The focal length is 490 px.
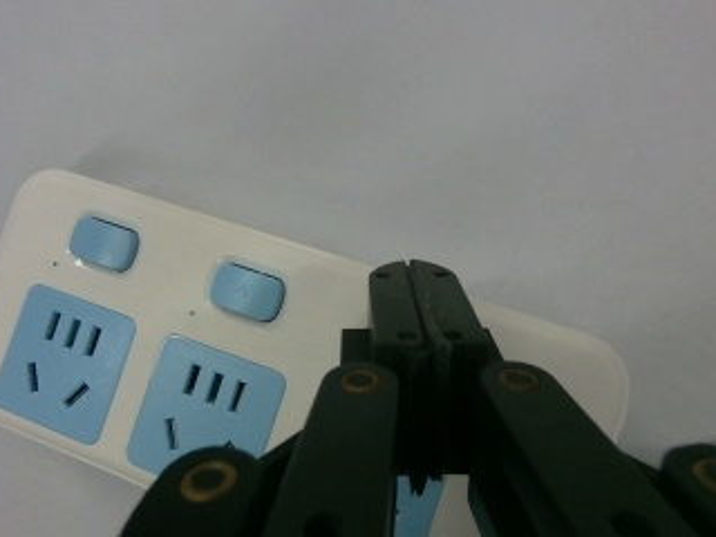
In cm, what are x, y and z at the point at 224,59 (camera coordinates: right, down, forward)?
(-4.5, -7.1, 16.5)

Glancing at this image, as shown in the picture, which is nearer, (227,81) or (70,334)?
(70,334)

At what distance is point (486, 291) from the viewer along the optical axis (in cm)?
14.4

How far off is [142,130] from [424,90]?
0.315ft

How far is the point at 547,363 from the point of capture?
0.111 meters

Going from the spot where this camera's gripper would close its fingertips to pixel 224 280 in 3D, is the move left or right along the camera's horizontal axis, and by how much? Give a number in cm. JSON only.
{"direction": "left", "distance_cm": 4.5}

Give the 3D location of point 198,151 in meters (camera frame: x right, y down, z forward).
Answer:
(-0.053, -0.039, 0.163)

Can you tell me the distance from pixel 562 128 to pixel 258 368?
11.2cm

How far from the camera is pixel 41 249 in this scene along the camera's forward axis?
0.133 meters

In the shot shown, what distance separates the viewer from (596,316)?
0.453ft

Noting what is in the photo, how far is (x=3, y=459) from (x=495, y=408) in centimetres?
17.2

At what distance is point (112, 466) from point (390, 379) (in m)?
0.091

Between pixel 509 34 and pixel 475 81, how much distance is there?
1.8cm

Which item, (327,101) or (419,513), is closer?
(419,513)

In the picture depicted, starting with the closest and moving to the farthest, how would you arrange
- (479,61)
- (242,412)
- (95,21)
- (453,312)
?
(453,312)
(242,412)
(479,61)
(95,21)

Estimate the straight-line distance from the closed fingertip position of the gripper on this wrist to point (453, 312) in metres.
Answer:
0.029

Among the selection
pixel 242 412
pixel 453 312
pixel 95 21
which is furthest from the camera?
pixel 95 21

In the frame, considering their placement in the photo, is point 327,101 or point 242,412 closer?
point 242,412

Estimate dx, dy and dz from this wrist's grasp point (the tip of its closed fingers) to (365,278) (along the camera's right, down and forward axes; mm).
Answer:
(-10, -5, 5)

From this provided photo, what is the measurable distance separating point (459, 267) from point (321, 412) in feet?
0.298

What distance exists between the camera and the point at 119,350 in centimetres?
12.6

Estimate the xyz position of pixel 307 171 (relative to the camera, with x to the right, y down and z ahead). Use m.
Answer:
(-0.016, -0.031, 0.156)

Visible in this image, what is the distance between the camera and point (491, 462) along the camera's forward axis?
69 millimetres

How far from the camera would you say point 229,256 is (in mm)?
124

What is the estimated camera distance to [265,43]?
16.3cm

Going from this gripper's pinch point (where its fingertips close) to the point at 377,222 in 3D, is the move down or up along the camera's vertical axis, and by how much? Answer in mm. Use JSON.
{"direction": "up", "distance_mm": 22}

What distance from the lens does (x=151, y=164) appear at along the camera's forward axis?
0.165 meters
